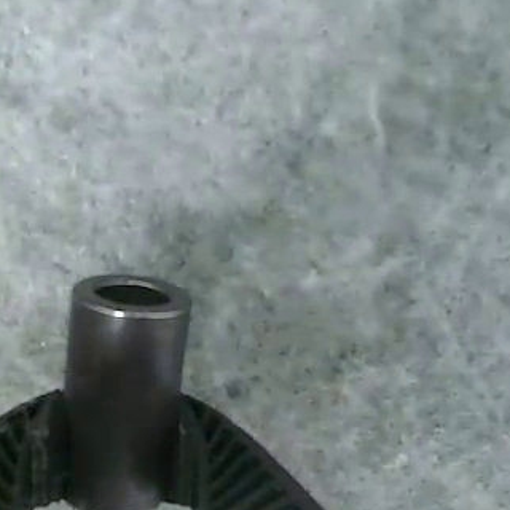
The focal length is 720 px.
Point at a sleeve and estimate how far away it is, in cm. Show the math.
Location: (125, 388)
Edge pixels: (62, 391), (180, 401)
Size in the image = √((180 − 62)² + (401 − 391)²) = 118 px
Real size ≈ 2.0 cm
Depth = focal length × real size / size in the image = 720 × 2.0 / 118 = 12.2 cm
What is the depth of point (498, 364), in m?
0.144
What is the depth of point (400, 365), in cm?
14.2
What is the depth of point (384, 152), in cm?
13.4
